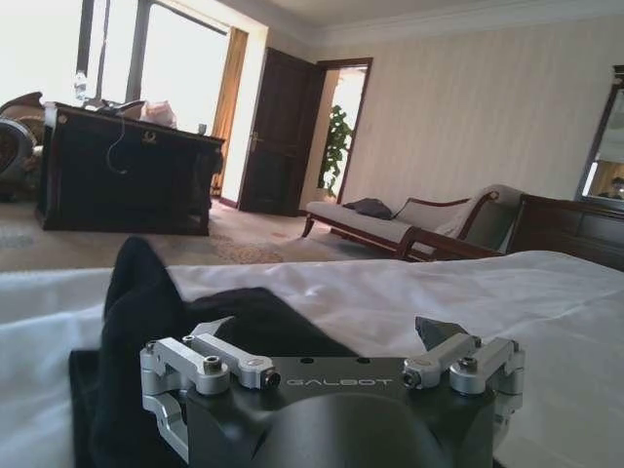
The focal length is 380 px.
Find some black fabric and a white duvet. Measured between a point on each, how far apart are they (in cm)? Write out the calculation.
Black fabric: at (369, 207), depth ≈ 370.6 cm
White duvet: at (558, 302), depth ≈ 59.0 cm
Difference in the image plane ≈ 44.3 cm
Depth difference = 370.6 - 59.0 = 311.6 cm
Straight-line distance = √(difference in the image plane² + depth difference²) = √(44.3² + 311.6²) = 314.7 cm
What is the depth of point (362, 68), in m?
4.491
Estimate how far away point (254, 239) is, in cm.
345.0
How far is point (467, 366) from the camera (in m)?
0.126
